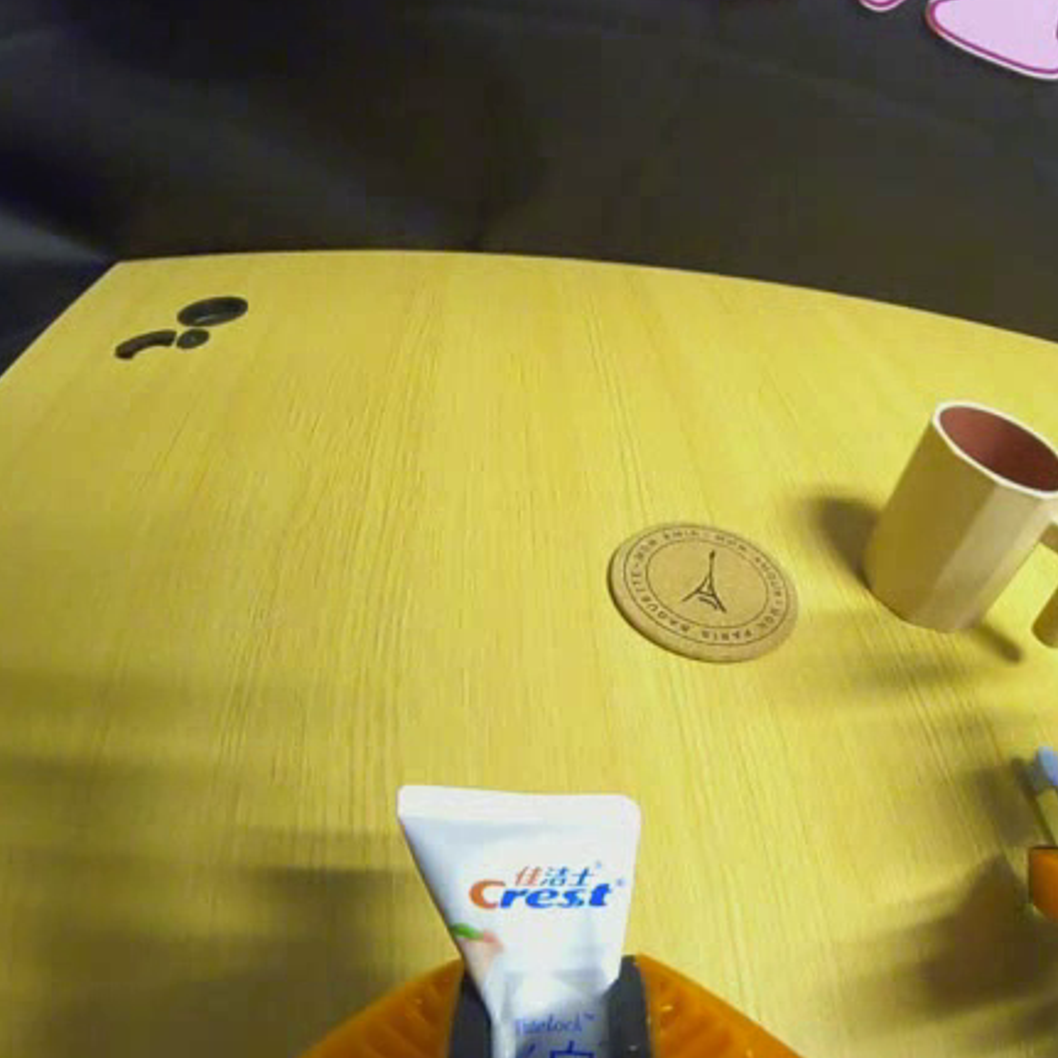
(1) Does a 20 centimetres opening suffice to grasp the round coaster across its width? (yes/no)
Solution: Yes
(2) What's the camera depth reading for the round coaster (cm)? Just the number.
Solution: 37.3
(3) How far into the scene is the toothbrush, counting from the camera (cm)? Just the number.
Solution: 31.1
